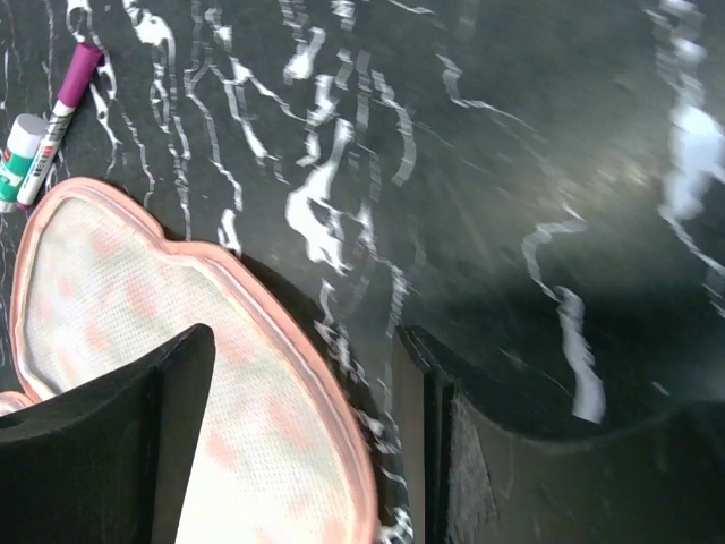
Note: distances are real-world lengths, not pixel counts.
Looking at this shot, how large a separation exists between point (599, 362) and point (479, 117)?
8.3 cm

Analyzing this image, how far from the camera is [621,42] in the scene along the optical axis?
0.444ft

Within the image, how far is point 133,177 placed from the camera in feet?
0.863

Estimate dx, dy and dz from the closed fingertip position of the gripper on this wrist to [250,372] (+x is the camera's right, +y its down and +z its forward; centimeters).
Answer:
(-3.4, 2.9, 8.0)

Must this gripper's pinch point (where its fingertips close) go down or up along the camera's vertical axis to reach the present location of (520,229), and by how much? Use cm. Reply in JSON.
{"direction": "up", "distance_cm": 3.2}

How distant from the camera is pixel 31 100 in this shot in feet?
1.044

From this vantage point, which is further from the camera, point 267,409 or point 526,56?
point 267,409

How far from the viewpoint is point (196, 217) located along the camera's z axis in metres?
0.238

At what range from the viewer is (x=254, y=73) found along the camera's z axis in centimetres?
20.6

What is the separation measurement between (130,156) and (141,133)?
0.053 ft

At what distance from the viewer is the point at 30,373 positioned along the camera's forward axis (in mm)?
341

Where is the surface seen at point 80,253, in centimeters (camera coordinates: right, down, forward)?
(-17.9, -1.2, 29.9)

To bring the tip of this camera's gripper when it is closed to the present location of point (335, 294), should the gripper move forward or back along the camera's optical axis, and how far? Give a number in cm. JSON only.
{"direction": "forward", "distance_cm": 4.9}

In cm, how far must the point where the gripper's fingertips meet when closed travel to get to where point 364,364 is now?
5.3

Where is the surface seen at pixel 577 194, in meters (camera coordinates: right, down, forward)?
(0.062, -0.022, 0.146)

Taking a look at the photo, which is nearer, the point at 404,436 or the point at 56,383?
the point at 404,436

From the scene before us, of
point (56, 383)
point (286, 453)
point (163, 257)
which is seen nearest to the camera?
point (286, 453)

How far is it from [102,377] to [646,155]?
143 millimetres

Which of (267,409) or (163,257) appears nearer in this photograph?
(267,409)

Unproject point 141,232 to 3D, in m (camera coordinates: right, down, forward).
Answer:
(-0.119, -0.021, 0.256)

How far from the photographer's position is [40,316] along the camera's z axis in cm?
34.4

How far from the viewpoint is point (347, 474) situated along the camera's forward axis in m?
0.195

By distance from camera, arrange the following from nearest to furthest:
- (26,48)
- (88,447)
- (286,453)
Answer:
1. (88,447)
2. (286,453)
3. (26,48)

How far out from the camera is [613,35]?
5.36 inches

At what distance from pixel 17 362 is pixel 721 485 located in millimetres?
417

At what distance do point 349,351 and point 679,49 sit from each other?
140mm

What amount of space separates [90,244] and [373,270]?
20.5cm
